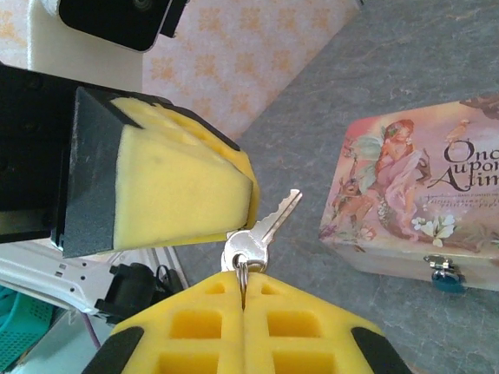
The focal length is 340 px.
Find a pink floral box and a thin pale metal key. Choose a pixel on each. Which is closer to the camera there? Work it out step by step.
Pink floral box: at (427, 183), depth ≈ 33.6 cm
Thin pale metal key: at (246, 244), depth ≈ 10.1 cm
Compare the depths: 10.1 < 33.6
Closer: thin pale metal key
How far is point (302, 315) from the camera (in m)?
0.071
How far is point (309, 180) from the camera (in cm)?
56.3
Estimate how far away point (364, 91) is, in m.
0.607
